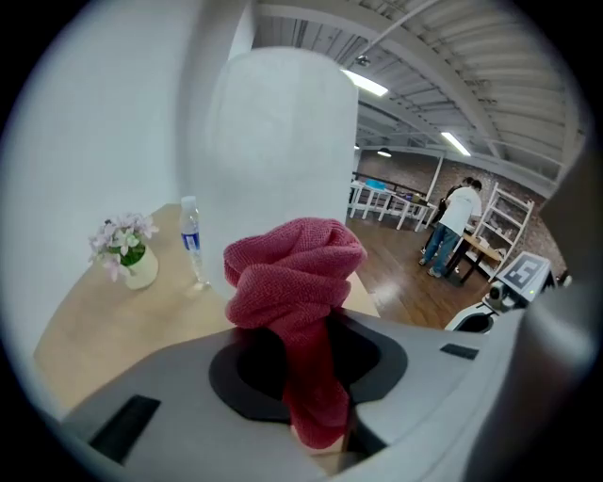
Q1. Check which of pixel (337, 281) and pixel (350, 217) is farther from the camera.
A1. Pixel (350, 217) is the farther one.

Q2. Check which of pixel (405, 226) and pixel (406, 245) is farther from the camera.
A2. Looks like pixel (405, 226).

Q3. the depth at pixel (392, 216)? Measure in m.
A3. Roughly 3.83 m from the viewpoint.

